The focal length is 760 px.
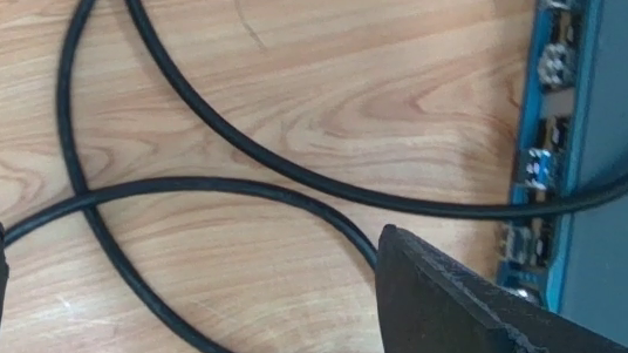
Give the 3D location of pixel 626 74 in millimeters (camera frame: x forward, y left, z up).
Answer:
(290, -109, 37)

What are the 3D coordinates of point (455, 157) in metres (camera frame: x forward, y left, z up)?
(0.324, -0.056, 0.008)

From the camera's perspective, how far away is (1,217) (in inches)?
11.45

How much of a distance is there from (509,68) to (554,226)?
0.246ft

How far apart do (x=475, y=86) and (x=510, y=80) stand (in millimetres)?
15

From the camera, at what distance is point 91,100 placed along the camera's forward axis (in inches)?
11.72

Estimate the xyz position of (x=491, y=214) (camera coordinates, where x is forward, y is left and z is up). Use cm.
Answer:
(30.2, -6.5, -1.4)

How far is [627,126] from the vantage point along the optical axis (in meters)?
0.29

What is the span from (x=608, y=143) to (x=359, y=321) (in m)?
0.12

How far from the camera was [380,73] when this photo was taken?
319 millimetres

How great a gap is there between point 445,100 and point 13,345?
0.20 meters

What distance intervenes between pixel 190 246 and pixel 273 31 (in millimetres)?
94

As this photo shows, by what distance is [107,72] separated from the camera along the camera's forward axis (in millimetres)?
299

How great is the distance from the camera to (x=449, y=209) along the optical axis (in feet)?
1.02

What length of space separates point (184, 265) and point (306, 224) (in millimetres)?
52

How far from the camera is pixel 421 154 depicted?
1.056ft

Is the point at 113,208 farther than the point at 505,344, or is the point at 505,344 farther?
the point at 113,208

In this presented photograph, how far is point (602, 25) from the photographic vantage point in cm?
28.9

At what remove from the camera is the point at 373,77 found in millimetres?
319
